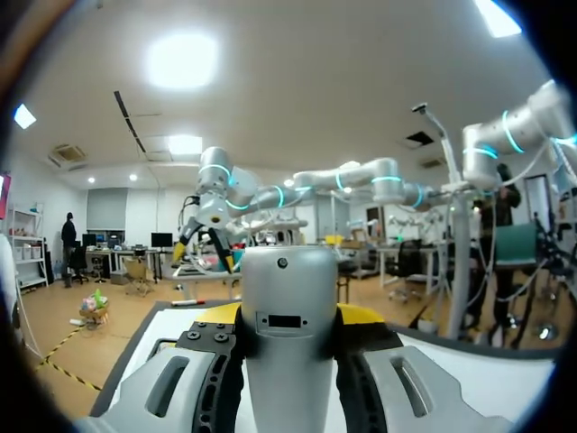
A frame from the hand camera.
**Question:** Is the gap between the camera and the spot at pixel (277, 174) smaller than 2 meters? Answer yes or no.
**Answer:** No

**Question:** What's the range from the camera to the probe seen at (288, 280)?
**Answer:** 0.08 meters

**Question:** In terms of distance to the camera, which is greater: the spot at pixel (213, 263) or the spot at pixel (217, 179)?
**Answer:** The spot at pixel (213, 263)

**Question:** From this vantage point, how far off is the spot at pixel (346, 225)?
**Answer:** 5.30 meters

**Question:** How far does the spot at pixel (257, 61) lie from the point of view of this shot?
**Answer:** 1.32 meters

**Question:** How much distance separates the camera from the spot at pixel (164, 179)?
**Answer:** 3.88 meters

**Question:** Range to the spot at pixel (313, 160)?
**Answer:** 3.81 meters

